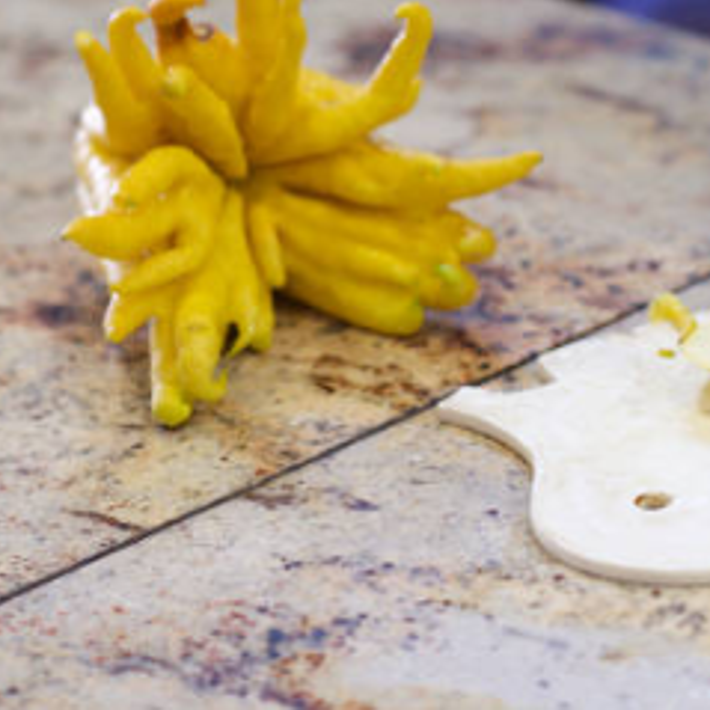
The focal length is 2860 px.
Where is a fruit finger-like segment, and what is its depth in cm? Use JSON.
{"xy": [402, 176], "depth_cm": 90.8}
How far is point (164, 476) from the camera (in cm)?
85.3
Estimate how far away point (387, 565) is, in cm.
81.1
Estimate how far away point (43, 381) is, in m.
0.903
